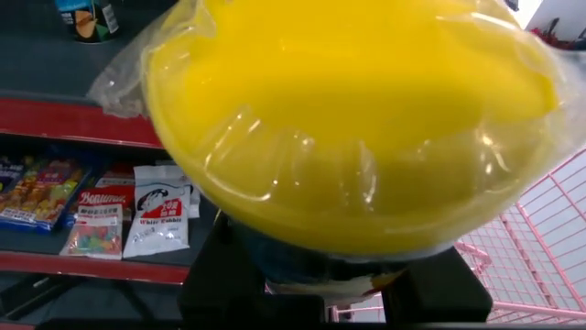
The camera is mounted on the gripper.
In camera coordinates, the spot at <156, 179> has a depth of 723 mm.
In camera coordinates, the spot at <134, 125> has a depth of 335 mm.
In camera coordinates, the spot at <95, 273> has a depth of 651 mm.
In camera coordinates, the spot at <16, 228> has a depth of 663 mm.
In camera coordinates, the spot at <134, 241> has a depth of 654 mm.
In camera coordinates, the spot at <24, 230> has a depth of 663 mm.
